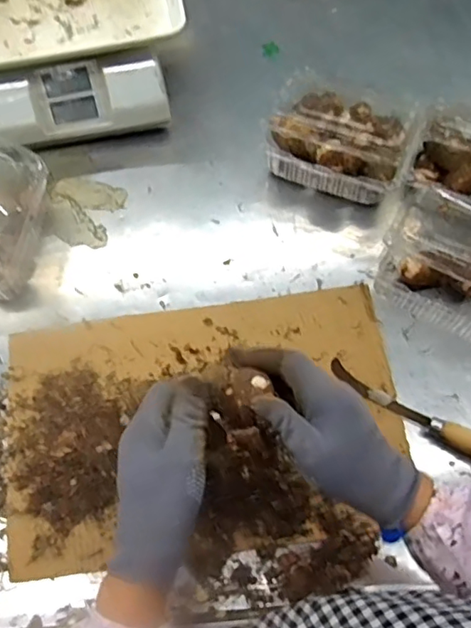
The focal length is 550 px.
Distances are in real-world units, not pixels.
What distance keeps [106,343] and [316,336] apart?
0.235 metres

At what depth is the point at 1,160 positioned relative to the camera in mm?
614

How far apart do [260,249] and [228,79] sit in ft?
0.974

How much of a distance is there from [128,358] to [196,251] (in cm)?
15.8

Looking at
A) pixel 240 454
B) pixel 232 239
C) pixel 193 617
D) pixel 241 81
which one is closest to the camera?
pixel 193 617

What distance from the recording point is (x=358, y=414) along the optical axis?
0.377 meters

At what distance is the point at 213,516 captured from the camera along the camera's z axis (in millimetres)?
527

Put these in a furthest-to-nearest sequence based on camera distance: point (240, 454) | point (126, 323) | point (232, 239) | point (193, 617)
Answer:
point (232, 239) → point (126, 323) → point (240, 454) → point (193, 617)

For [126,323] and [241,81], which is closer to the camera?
[126,323]

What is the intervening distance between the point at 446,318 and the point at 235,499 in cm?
30.9

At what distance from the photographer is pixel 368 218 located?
0.724 meters

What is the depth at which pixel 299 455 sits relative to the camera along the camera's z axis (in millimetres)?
372

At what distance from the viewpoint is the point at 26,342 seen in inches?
24.33

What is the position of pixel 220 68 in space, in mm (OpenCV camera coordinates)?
(-24, -350, 838)

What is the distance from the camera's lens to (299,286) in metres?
0.658

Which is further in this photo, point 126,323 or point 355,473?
point 126,323

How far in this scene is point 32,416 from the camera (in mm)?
573

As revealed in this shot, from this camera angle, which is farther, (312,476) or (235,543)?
(235,543)

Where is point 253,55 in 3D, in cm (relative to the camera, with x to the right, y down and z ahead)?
(2.4, -36.9, 84.2)

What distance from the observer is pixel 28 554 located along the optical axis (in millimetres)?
510

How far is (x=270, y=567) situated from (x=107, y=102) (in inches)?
22.61

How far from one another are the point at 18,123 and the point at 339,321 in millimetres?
458

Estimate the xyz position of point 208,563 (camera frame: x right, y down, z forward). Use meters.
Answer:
(-0.026, 0.242, 0.515)
